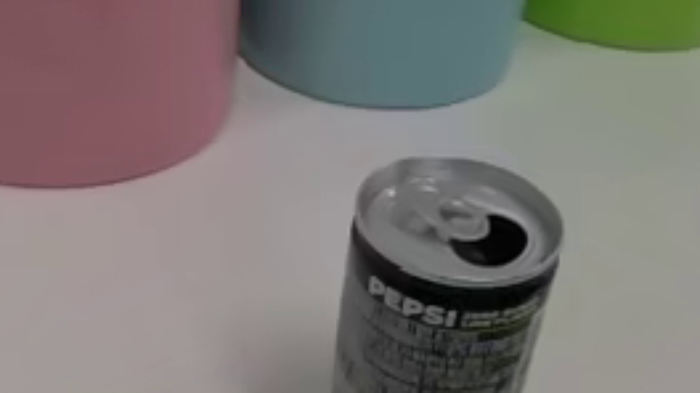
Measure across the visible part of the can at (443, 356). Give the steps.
Actual size: about 5.1 cm
Endpoints: (334, 341), (525, 368)
Apparent size = sqrt((525 - 334)^2 + (368 - 341)^2) = 193 px
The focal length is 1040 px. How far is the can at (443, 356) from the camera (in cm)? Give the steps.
Depth = focal length * actual size / apparent size = 1040 * 5.1 / 193 = 27.5 cm
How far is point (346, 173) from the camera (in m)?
0.454
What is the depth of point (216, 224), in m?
0.415
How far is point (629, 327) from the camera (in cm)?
38.8
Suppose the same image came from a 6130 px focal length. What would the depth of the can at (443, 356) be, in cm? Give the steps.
Depth = focal length * actual size / apparent size = 6130 * 5.1 / 193 = 162.0 cm
